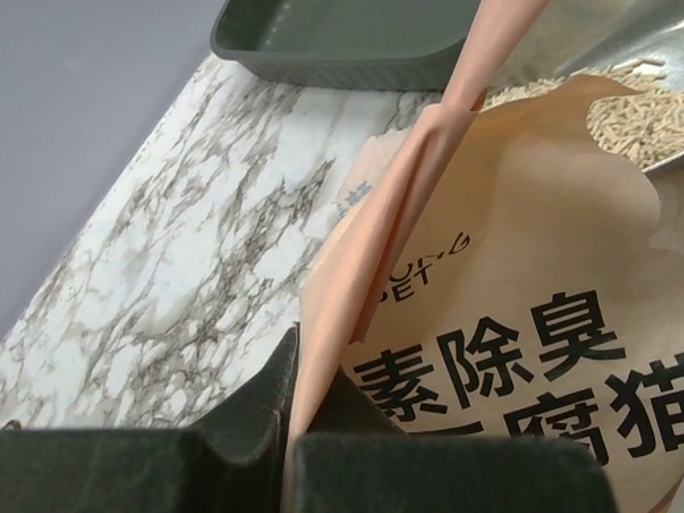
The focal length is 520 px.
Operator: Please tell me whether the spot at 580,296 or the spot at 41,204 is farther from the camera.
Robot: The spot at 41,204.
Operator: Range to the orange-tan litter bag at pixel 526,351?
Robot: 14.6 centimeters.
Operator: Estimate depth: the spot at 531,325.
Robot: 14.5 centimeters.
Operator: Need the closer of the spot at 353,46 and the spot at 227,68 to the camera.
Robot: The spot at 353,46.
Operator: which is deeper the spot at 622,472 or the spot at 119,251
Robot: The spot at 119,251.
